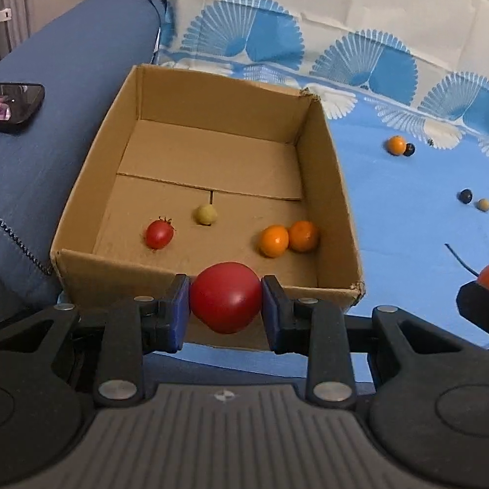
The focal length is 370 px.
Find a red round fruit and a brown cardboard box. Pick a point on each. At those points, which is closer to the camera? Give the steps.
Red round fruit: at (225, 295), depth ≈ 13.4 cm
Brown cardboard box: at (178, 140), depth ≈ 56.4 cm
Depths: 13.4 < 56.4
Closer: red round fruit
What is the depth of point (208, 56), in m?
0.789
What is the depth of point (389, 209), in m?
0.577
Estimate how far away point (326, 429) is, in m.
0.049
